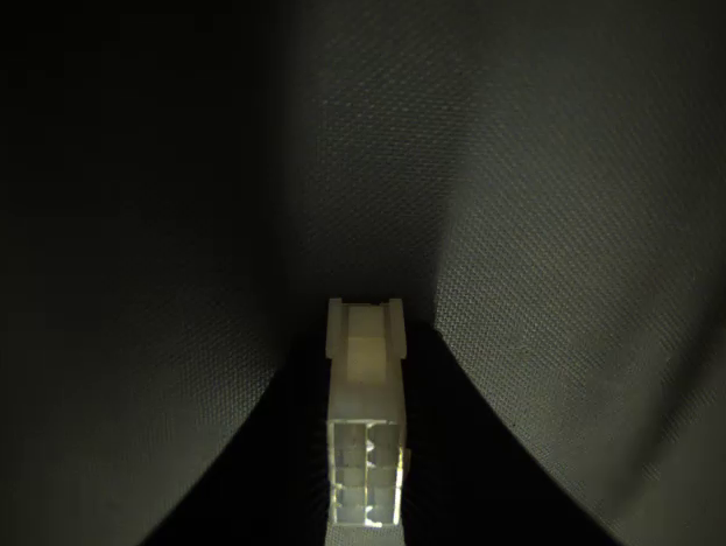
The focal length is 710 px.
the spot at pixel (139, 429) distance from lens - 5.3 inches
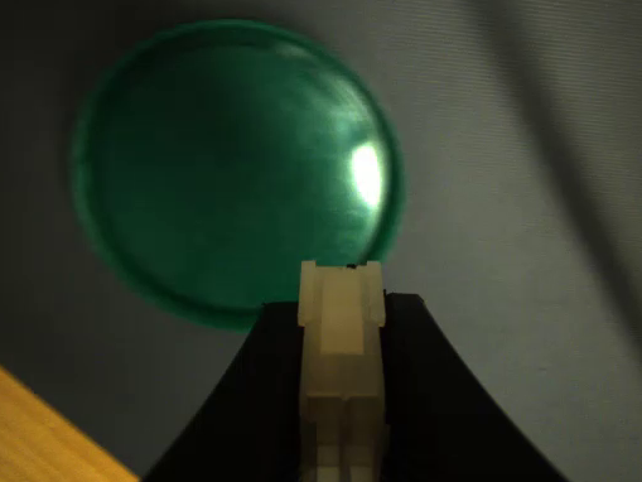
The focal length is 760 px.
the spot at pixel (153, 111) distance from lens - 7.7 inches
